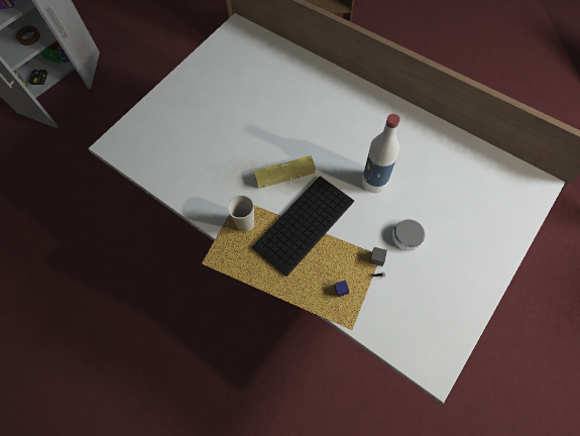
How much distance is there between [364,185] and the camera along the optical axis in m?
1.291

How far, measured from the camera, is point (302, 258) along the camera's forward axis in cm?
120.2

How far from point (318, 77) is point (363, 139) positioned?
11.59 inches

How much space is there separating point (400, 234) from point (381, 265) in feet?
0.331

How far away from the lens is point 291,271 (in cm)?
119.4

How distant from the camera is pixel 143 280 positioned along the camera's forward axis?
1.872m

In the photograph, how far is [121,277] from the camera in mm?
1881

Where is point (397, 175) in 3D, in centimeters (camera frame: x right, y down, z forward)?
(32.6, -13.0, 132.0)

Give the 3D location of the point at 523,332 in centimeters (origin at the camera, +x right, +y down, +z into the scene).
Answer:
(92.3, 45.3, 174.1)

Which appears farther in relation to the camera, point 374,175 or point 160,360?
point 160,360

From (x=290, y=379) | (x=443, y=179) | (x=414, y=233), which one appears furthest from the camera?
(x=290, y=379)

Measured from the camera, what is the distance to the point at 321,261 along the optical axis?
3.964ft

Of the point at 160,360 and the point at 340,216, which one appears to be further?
the point at 160,360

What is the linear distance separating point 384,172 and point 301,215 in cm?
26.2

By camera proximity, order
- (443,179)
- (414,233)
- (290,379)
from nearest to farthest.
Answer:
1. (414,233)
2. (443,179)
3. (290,379)

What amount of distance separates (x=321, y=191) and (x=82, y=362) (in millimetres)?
1220

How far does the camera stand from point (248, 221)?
1.184m

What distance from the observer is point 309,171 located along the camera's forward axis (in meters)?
1.308

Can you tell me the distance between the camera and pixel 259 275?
3.925 feet

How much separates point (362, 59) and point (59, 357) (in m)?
1.622

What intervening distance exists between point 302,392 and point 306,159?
91.2 centimetres

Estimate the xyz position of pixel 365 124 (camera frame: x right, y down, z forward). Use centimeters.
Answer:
(24.3, -30.0, 140.3)
